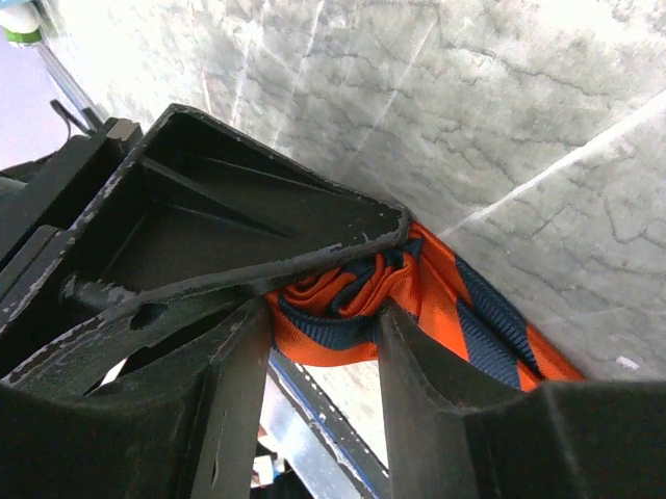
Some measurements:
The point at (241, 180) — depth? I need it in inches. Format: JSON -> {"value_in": 5.7}
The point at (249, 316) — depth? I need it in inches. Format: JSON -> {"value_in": 4.7}
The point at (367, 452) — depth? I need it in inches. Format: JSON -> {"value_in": 13.3}
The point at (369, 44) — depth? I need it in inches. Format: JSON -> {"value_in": 4.8}
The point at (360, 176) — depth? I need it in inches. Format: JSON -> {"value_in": 6.2}
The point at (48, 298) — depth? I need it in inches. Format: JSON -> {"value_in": 4.2}
